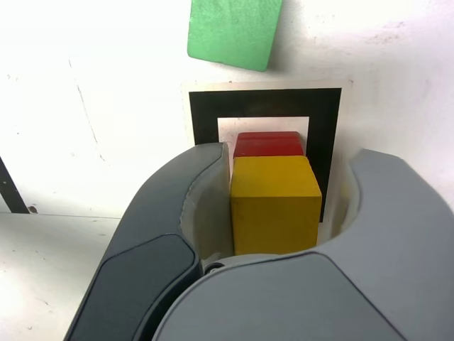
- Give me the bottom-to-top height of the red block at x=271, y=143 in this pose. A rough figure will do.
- 4 centimeters.
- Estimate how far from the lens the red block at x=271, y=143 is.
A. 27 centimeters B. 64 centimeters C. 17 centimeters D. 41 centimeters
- C
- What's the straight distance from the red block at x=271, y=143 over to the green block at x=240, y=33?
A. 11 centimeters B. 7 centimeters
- B
